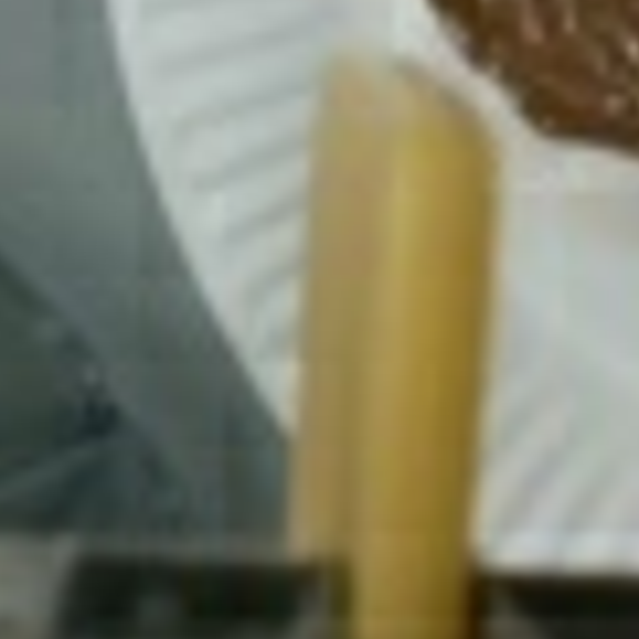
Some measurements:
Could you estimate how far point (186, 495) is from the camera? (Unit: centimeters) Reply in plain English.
Point (186, 495) sits 29.1 centimetres from the camera.

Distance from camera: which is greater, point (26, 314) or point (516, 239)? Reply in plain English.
In this photo, of point (26, 314) and point (516, 239), the more distant one is point (26, 314).

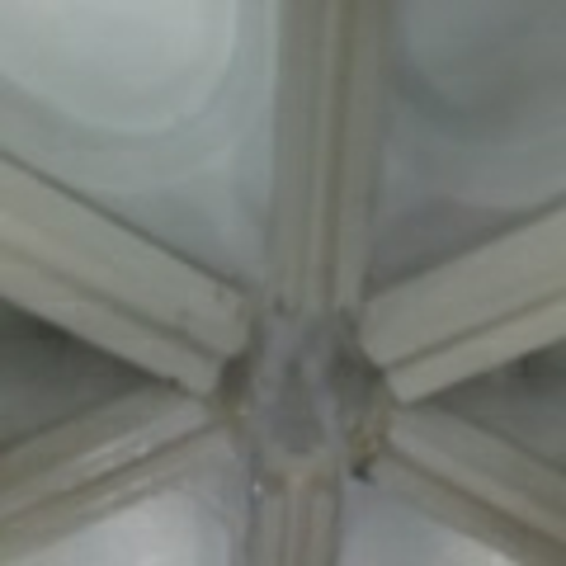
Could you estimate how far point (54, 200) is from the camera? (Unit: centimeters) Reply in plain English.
Point (54, 200) sits 7.0 centimetres from the camera.

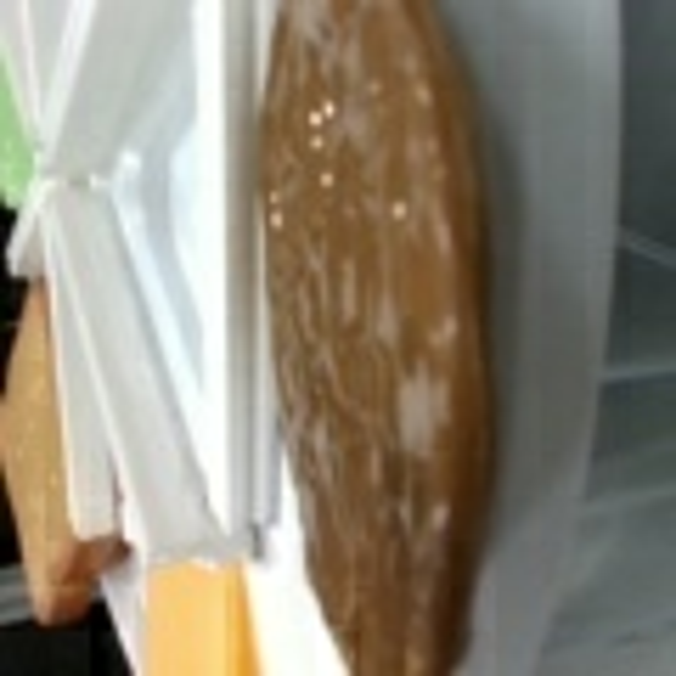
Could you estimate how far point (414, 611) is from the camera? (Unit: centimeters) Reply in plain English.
Point (414, 611) sits 6.1 centimetres from the camera.

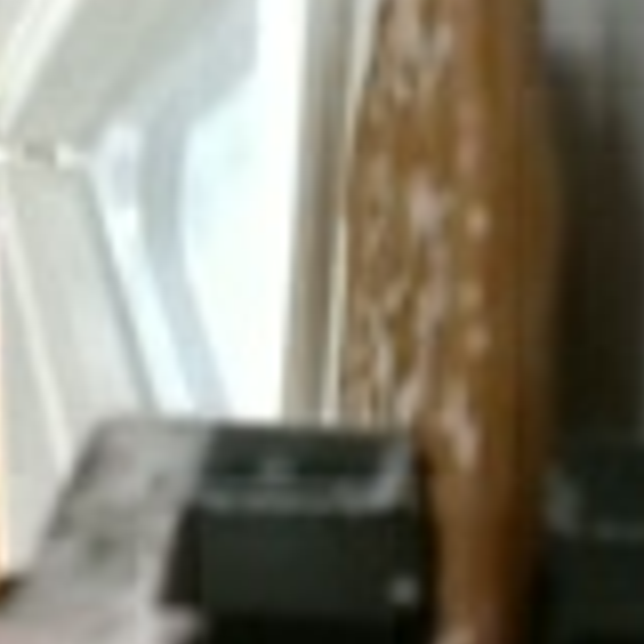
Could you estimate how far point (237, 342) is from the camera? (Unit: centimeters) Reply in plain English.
Point (237, 342) sits 14.3 centimetres from the camera.

